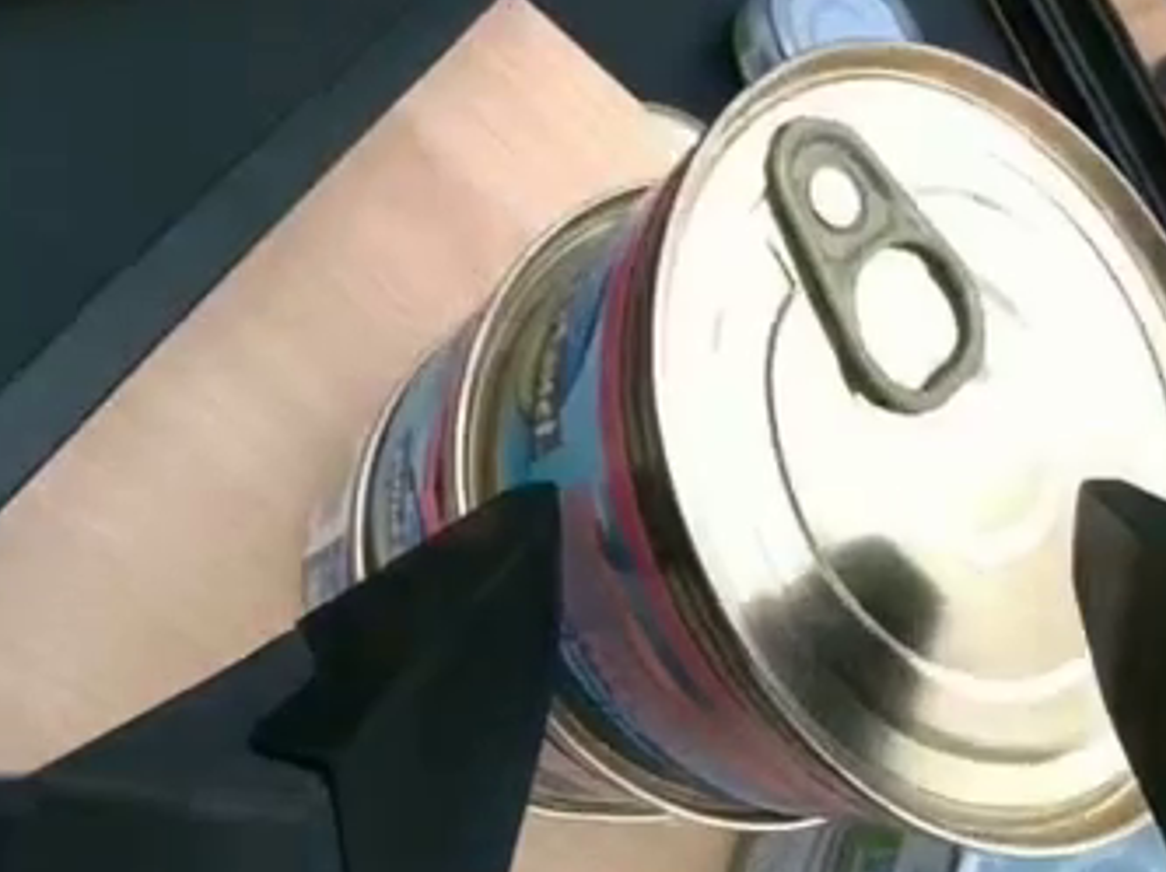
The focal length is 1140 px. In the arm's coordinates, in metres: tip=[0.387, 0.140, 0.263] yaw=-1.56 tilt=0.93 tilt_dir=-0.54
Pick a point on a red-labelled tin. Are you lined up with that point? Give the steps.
Red-labelled tin: at (922, 460)
Where the gripper would land if lowered vertically: (807, 547)
Error right in the picture ~ 0.015 m
Error up in the picture ~ 0.011 m
Picture right, in the arm's axes = (cos(yaw), sin(yaw)) = (cos(-1.56), sin(-1.56)) = (0.011, -1.000)
Picture up, in the arm's axes = (-sin(yaw), cos(yaw)) = (1.000, 0.011)
Move = error right * picture right + error up * picture up = 0.015 * (0.011, -1.000) + 0.011 * (1.000, 0.011) = (0.011, -0.015) m
Target = tip + move = (0.387, 0.140) + (0.011, -0.015) = (0.398, 0.125) m
Distance to move = sqrt(0.011**2 + (-0.015)**2) = 0.019 m
Lined up (within 0.02 m)? 0.019 < 0.02, so yes
